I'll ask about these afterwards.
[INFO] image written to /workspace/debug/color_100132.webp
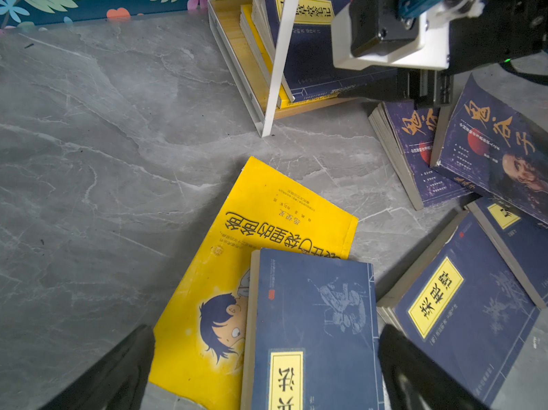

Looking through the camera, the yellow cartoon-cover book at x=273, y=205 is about 24.8 cm away.
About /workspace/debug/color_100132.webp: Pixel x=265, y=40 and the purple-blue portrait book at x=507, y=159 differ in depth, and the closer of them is pixel x=265, y=40.
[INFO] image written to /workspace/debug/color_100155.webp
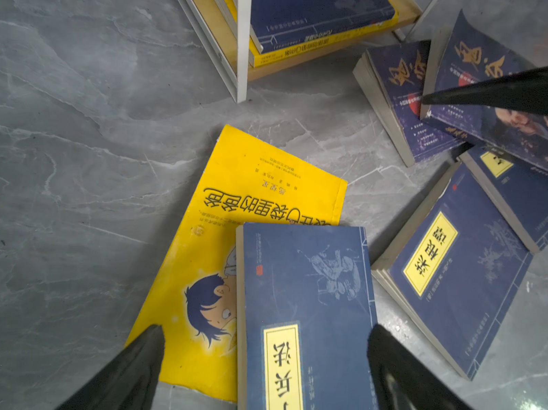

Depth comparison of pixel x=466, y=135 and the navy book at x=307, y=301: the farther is pixel x=466, y=135.
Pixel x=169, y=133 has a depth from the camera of 24.8 cm.
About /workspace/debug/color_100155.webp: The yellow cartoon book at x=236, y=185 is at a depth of 22.1 cm.
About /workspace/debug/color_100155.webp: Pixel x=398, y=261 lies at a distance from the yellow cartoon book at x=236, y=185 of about 16.9 cm.
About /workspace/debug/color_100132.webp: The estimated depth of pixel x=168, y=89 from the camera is 30.2 cm.
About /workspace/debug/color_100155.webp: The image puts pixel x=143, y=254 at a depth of 20.8 cm.
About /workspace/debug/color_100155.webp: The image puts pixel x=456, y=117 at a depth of 29.0 cm.
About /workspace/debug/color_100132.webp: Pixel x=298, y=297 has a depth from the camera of 20.3 cm.
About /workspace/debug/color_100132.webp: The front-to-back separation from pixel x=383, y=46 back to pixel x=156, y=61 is 17.2 cm.
